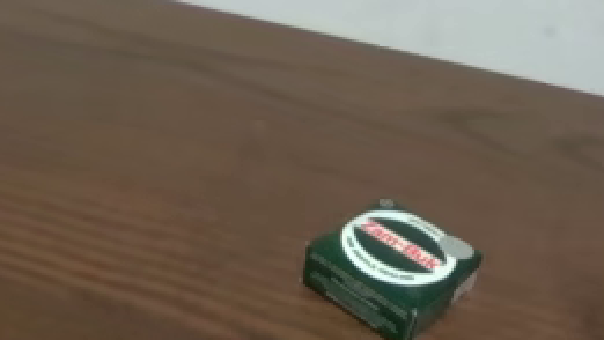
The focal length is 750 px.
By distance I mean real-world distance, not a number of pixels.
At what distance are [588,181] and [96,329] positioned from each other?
31.7 centimetres

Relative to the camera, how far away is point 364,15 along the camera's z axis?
0.613m

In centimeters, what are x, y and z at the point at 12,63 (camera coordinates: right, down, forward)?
(-19.3, -7.2, 53.0)

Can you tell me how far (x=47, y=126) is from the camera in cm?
46.6

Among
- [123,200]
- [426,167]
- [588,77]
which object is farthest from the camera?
[588,77]

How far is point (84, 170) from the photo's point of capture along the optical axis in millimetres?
432

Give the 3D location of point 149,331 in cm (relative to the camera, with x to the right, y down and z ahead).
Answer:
(-6.5, 7.0, 33.4)

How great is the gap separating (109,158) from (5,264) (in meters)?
0.100

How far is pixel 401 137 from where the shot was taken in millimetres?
499

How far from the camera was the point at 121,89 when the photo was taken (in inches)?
20.27

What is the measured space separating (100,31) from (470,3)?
286mm

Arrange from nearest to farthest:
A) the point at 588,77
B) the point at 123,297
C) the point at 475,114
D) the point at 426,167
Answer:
the point at 123,297 < the point at 426,167 < the point at 475,114 < the point at 588,77

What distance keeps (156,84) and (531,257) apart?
0.277 meters

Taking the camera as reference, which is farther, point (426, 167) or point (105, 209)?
point (426, 167)

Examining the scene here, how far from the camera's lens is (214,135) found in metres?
0.477

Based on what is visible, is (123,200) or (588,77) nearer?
(123,200)

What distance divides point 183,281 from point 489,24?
34.7 cm

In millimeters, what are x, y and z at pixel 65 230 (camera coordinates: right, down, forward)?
(-115, 30, 385)

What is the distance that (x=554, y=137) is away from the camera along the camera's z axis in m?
0.522

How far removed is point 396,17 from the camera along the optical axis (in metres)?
0.606

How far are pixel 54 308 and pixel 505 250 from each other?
0.751 ft

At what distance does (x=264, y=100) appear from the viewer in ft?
1.717
